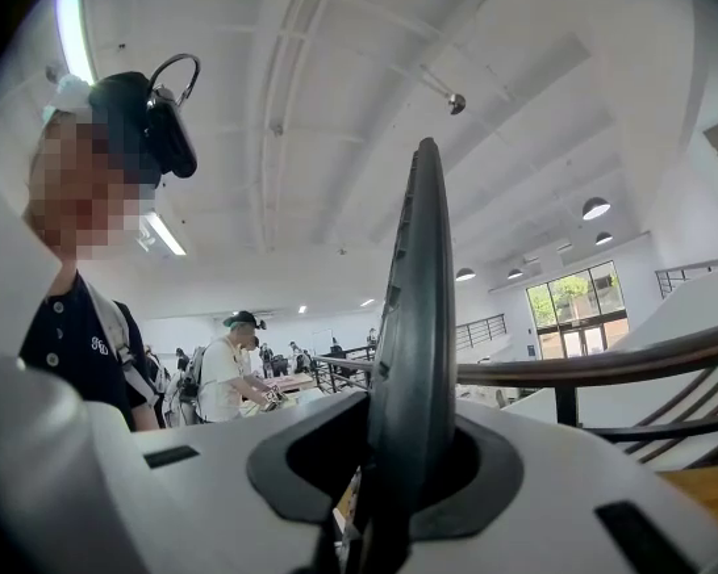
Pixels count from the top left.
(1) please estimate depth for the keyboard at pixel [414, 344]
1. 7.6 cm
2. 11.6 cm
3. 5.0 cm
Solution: 1.
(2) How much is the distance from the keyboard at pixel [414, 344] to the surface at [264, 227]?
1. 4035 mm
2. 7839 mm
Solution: 1.
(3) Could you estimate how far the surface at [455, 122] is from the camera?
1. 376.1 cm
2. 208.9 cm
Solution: 2.
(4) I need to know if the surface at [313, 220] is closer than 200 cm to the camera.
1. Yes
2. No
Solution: 2.
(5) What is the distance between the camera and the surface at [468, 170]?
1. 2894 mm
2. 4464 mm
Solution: 1.
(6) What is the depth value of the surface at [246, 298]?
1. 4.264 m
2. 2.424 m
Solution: 1.
